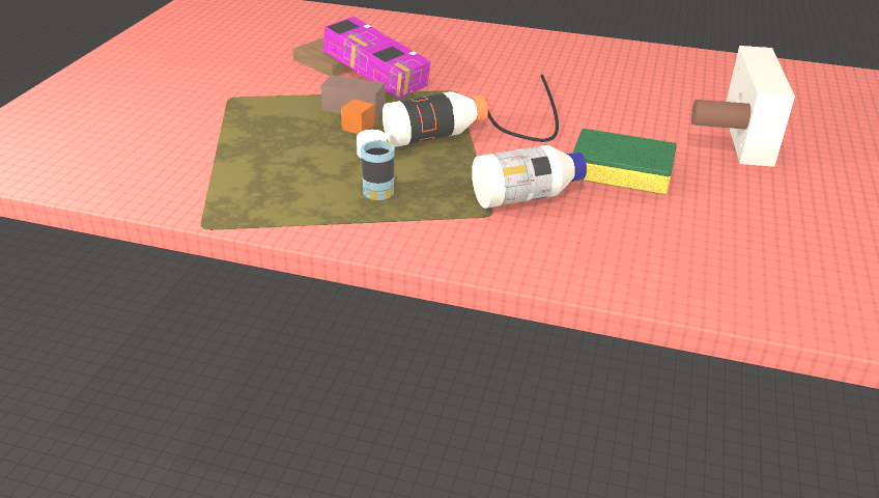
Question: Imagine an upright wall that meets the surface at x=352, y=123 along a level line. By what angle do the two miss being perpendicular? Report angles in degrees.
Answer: 90 deg

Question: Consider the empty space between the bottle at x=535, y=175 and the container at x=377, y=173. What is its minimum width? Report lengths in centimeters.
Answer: 8.2 cm

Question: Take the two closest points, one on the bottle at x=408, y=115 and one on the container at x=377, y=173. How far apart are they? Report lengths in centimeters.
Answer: 6.7 cm

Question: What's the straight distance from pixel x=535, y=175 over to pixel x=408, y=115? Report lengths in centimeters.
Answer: 18.0 cm

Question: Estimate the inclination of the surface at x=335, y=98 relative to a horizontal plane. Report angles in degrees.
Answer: 90 deg

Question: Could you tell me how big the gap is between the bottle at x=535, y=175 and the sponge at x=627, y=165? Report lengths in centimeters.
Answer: 0.5 cm

